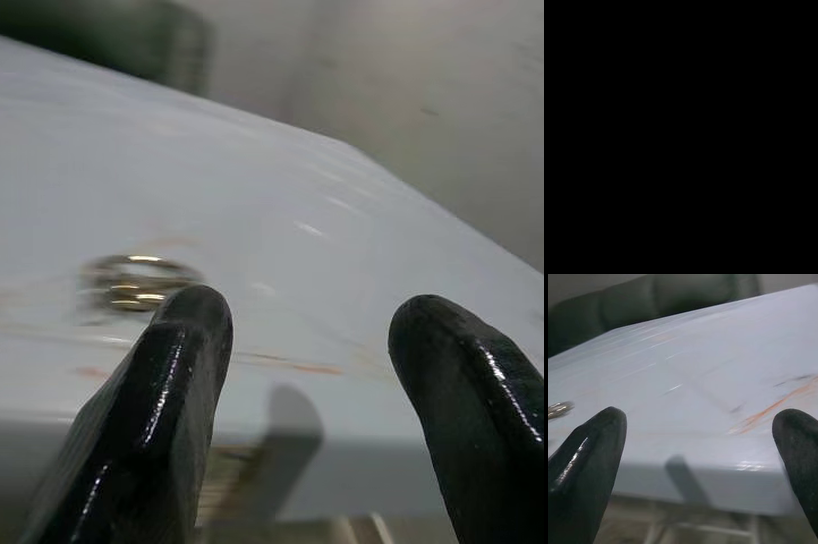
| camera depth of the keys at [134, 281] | 186 mm. |
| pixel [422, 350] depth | 89 mm. |
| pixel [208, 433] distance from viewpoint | 81 mm. |
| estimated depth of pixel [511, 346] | 75 mm. |
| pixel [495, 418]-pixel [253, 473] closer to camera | Pixel [495, 418]. |
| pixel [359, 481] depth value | 159 mm. |
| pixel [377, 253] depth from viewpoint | 343 mm. |
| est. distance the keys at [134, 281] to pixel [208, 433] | 116 mm. |
